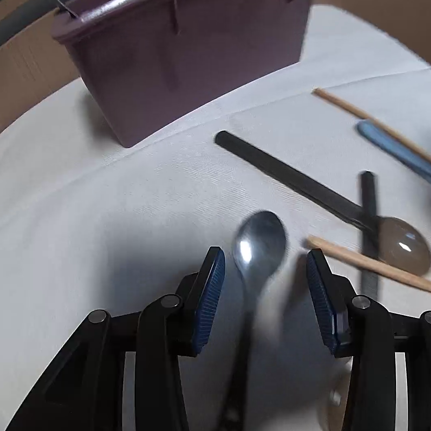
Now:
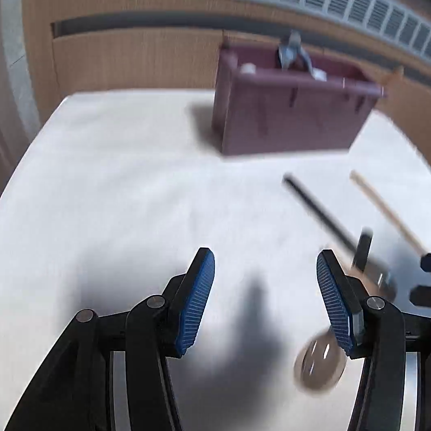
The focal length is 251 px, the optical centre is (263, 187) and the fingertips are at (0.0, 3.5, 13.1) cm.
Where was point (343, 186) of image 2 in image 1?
[309, 115]
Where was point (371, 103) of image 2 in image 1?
out of view
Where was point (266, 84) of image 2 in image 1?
[114, 20]
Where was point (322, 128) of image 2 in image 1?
[250, 44]
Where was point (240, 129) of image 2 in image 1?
[131, 96]
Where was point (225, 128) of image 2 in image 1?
[102, 111]
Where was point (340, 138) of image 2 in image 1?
[283, 50]
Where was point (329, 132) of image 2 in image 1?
[263, 45]
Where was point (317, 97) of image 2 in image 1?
[218, 7]
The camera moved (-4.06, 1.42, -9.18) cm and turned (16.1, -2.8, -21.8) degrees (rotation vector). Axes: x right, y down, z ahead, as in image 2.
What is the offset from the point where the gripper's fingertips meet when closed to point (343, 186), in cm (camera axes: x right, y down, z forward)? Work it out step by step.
In image 1: (309, 115)
Lens distortion: too large to triangulate
Depth by eye ≈ 28.1 cm
Right of the camera ≈ 9.2 cm
Down from the camera ≈ 0.0 cm
Offset = (right, down, depth) - fingertips = (9.2, 0.0, 28.1) - (0.0, 3.5, 13.1) = (9.2, -3.5, 15.0) cm
Between the fingers? no
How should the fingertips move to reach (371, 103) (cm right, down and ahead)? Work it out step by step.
In image 1: out of view, so can't triangulate
Depth by eye ≈ 26.8 cm
Right of the camera ≈ 12.9 cm
Down from the camera ≈ -10.0 cm
Offset = (right, down, depth) - fingertips = (12.9, -10.0, 26.8) - (0.0, 3.5, 13.1) = (12.9, -13.5, 13.7) cm
Between the fingers? no
